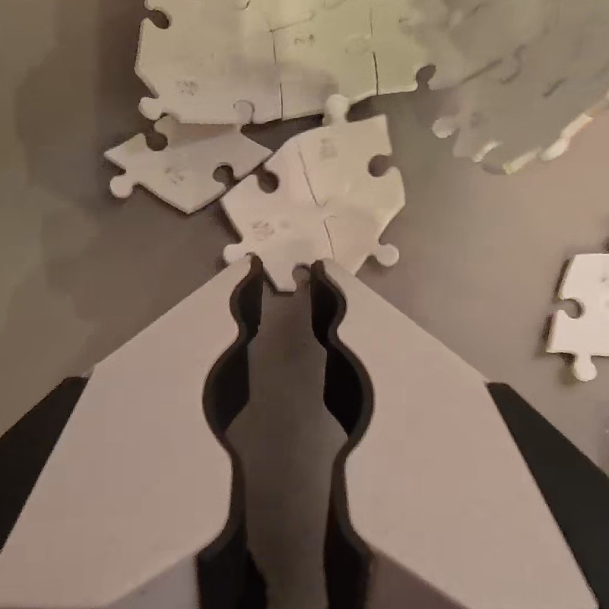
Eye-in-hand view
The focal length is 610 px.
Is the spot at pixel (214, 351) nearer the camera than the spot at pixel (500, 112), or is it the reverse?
The spot at pixel (214, 351).

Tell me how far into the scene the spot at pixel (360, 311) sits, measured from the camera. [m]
About 0.112 m.

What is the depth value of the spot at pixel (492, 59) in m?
About 0.142 m.

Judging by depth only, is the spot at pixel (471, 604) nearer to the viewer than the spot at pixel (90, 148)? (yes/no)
Yes.

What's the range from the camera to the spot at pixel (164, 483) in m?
About 0.076 m.

